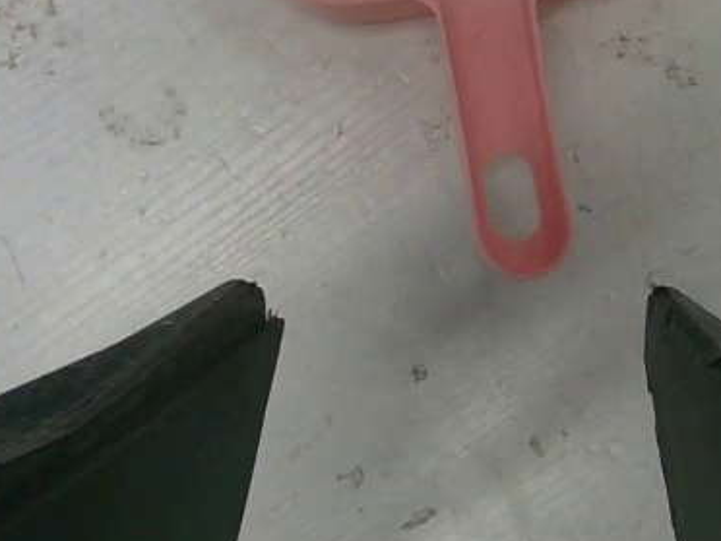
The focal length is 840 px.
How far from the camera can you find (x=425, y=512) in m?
0.26

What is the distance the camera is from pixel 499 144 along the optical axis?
0.712 ft

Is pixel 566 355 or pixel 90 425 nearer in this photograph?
pixel 90 425

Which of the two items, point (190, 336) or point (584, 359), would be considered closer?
point (190, 336)

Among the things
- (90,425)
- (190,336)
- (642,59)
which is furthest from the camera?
(642,59)

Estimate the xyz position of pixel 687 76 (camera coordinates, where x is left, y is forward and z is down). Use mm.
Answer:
(-101, 246, -60)

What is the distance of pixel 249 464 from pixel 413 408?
0.13 m

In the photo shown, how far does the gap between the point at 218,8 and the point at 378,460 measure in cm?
14.5

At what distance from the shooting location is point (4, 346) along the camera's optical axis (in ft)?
0.88

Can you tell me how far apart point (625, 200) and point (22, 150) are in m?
0.18

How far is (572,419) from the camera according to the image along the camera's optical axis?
258 millimetres

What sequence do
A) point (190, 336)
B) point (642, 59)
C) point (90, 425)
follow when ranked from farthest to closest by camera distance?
point (642, 59) → point (190, 336) → point (90, 425)

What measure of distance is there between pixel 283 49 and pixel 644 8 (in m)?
0.11

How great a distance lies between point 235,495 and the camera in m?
0.14

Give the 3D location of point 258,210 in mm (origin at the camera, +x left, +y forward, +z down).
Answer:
(29, 259, -18)

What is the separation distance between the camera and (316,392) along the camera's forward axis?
26.3 cm

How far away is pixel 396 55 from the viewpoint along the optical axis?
9.92 inches

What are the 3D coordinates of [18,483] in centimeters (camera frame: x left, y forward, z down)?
(2.8, 7.6, 1.8)

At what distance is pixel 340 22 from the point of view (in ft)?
0.83

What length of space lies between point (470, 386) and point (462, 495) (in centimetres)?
3.4

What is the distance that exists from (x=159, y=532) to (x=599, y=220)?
0.595 feet

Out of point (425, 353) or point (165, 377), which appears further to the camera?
point (425, 353)

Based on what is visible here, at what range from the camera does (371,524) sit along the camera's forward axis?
0.27 m
